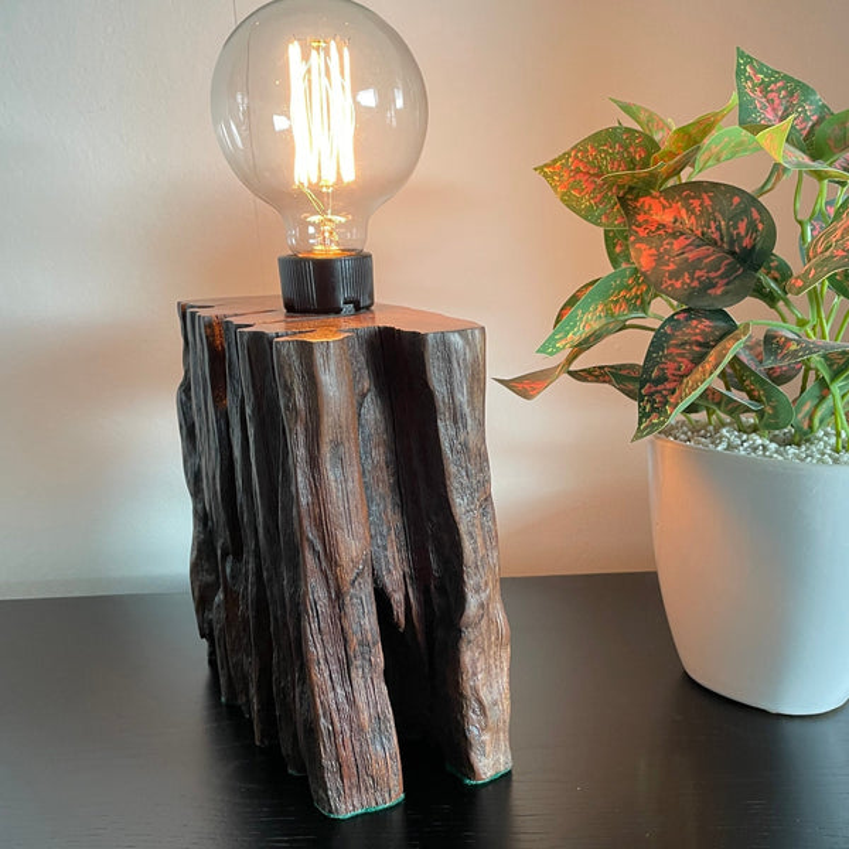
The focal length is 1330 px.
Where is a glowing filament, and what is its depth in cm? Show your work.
Location: (321, 113)
Edges: (319, 40), (327, 211)
Size in the image = sqrt((327 - 319)^2 + (211 - 40)^2) = 171 px
Physical size: about 7.7 cm
Depth = focal length * physical size / size in the image = 1330 * 7.7 / 171 = 59.9 cm
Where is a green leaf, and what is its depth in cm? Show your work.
Location: (699, 241)
Edges: (628, 224), (769, 256)
Size in the image = sqrt((769 - 628)^2 + (256 - 224)^2) = 145 px
Physical size: about 5.8 cm
Depth = focal length * physical size / size in the image = 1330 * 5.8 / 145 = 53.2 cm
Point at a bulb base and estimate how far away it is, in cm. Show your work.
Location: (327, 283)
Edges: (280, 283), (372, 283)
Size in the image = 372 - 280 = 92 px
Physical size: about 4.1 cm
Depth = focal length * physical size / size in the image = 1330 * 4.1 / 92 = 59.3 cm
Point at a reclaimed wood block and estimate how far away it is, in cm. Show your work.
Location: (347, 538)
Edges: (279, 300), (398, 797)
Size in the image = sqrt((398 - 279)^2 + (797 - 300)^2) = 511 px
Physical size: about 21.1 cm
Depth = focal length * physical size / size in the image = 1330 * 21.1 / 511 = 54.9 cm
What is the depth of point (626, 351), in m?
0.768
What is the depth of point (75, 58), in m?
0.712
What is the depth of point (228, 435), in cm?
60.4
